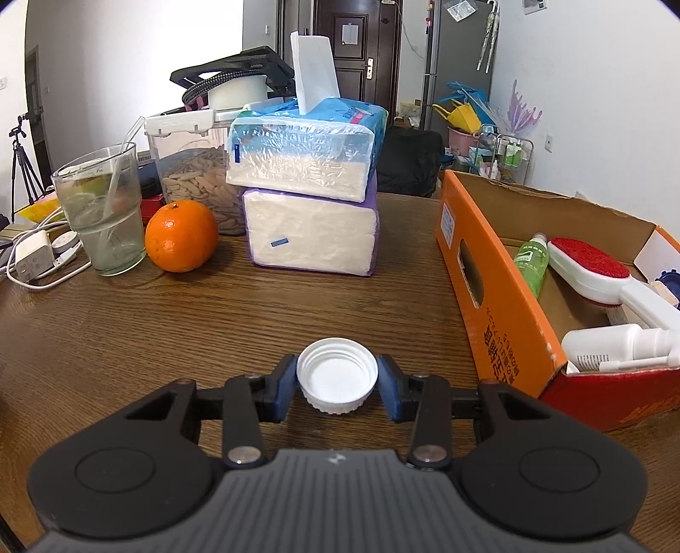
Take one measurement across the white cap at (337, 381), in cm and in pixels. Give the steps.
Actual span ≈ 3.7 cm
Edge pixels: (337, 337), (337, 414)
Apparent span = 414 − 337 = 77 px
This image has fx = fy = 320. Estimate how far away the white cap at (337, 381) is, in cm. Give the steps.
Depth = focal length × actual span ÷ apparent span = 320 × 3.7 ÷ 77 = 15.4 cm
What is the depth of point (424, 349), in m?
0.195
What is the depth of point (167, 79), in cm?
195.7
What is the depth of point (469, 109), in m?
1.953
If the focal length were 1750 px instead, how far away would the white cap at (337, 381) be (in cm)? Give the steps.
Depth = focal length × actual span ÷ apparent span = 1750 × 3.7 ÷ 77 = 84.1 cm
